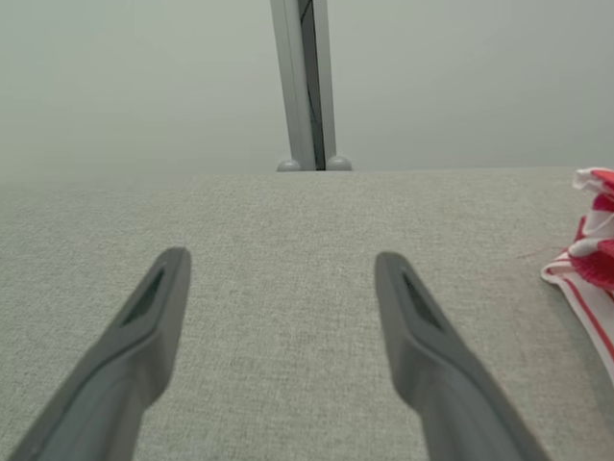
I'd like to know the distance between the surface at <305, 107> and the surface at <239, 395>. A rough figure will do. Write numbers in words.
Twenty-two inches.

Depth order question: does the surface at <484, 325> come after the surface at <201, 442> going away from the camera? Yes or no?
Yes.

The surface at <573, 437> is how far from the surface at <361, 49>? A rough figure will do. Write numbers in words.
Twenty-two inches.

Distance between the surface at <263, 371> and the surface at <484, 325> please
A rough figure will do. Write numbers in words.
Four inches.

Tell me if the surface at <361, 49> is farther away than the surface at <263, 371>. Yes or no?
Yes.

How far back from the lens is the surface at <239, 395>? A rough figure will do. Write numbers in words.
Eight inches.

For this image, is the camera closer to the surface at <305, 107> or not, when compared with the surface at <573, 437>? Yes or no?
No.

